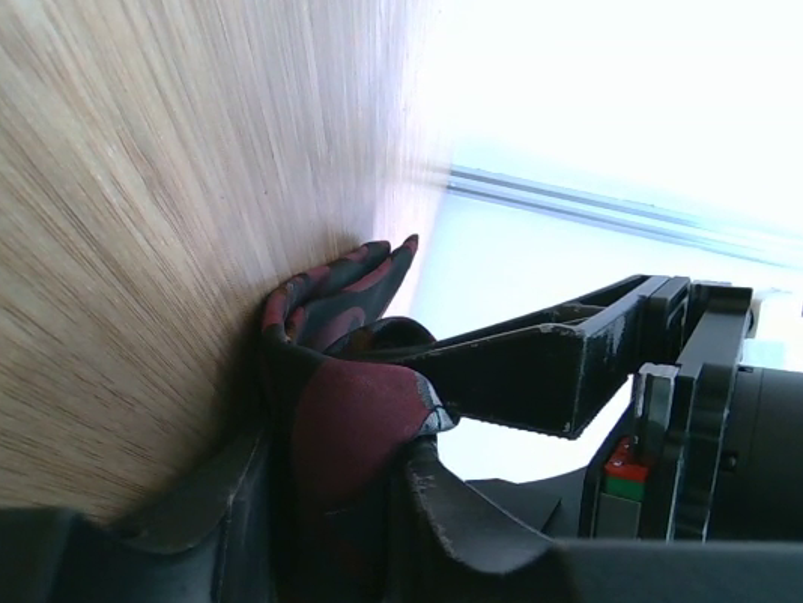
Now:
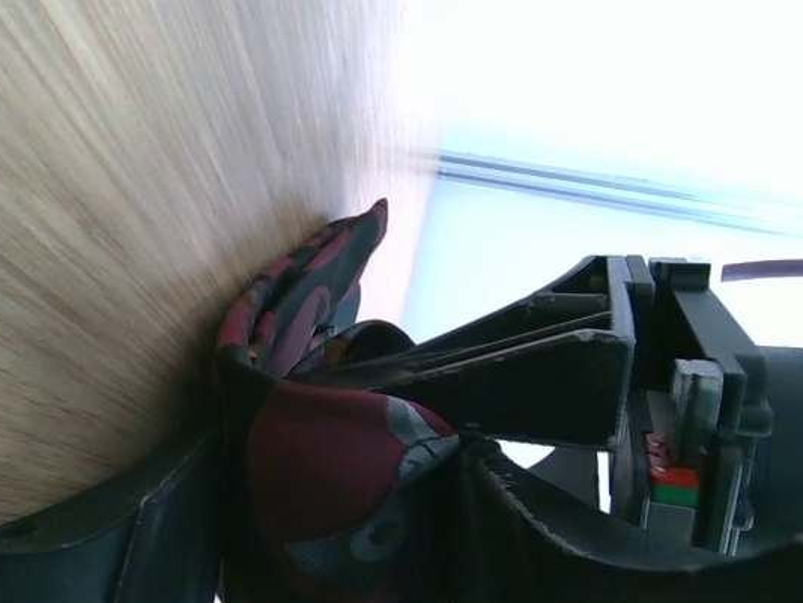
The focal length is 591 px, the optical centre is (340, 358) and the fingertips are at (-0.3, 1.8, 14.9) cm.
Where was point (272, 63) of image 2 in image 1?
[330, 43]
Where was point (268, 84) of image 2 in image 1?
[324, 65]
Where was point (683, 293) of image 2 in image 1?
[715, 315]
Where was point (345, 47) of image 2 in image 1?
[389, 40]
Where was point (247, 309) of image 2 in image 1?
[283, 297]
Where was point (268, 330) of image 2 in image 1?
[299, 321]
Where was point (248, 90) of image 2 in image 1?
[307, 67]
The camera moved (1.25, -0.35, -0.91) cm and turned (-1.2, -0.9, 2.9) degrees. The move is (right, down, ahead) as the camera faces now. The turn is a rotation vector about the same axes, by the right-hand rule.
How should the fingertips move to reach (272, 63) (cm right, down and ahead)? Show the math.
In image 1: (330, 43)
Lens distortion: small
Without the rotation = (330, 43) rotated by (1.2, 0.9, -2.9) degrees = (323, 28)
Parallax in x = 323 - 272 = 51 px
Pixels from centre = 323 - 340 = -17 px
Depth = (focal length × move right - pixels from centre × move ahead) / parallax = (591 × 1.25 - (-17) × (-0.91)) / 51 = (738.75 - 15.47) / 51 = 723.28 / 51 = 14.2 cm
Right of the camera = (x - centre x) × depth / focal length = (272 - 340) × 14.2 / 591 = -1.6 cm
Down from the camera = (y - centre y) × depth / focal length = (63 - 358) × 14.2 / 591 = -7.1 cm
From the fingertips = (right, down, depth) - fingertips = (-1.6, -7.1, 14.2) - (-0.3, 1.8, 14.9) = (-1.3, -8.9, -0.7) cm
Is that point where the fingertips would close? no
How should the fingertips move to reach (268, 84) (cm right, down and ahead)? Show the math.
In image 1: (324, 65)
Lens distortion: small
Without the rotation = (324, 65) rotated by (1.2, 0.9, -2.9) degrees = (318, 51)
Parallax in x = 318 - 268 = 50 px
Pixels from centre = 318 - 340 = -22 px
Depth = (focal length × move right - pixels from centre × move ahead) / parallax = (591 × 1.25 - (-22) × (-0.91)) / 50 = (738.75 - 20.02) / 50 = 718.73 / 50 = 14.4 cm
Right of the camera = (x - centre x) × depth / focal length = (268 - 340) × 14.4 / 591 = -1.8 cm
Down from the camera = (y - centre y) × depth / focal length = (84 - 358) × 14.4 / 591 = -6.7 cm
From the fingertips = (right, down, depth) - fingertips = (-1.8, -6.7, 14.4) - (-0.3, 1.8, 14.9) = (-1.5, -8.5, -0.5) cm
Is that point where the fingertips would close? no
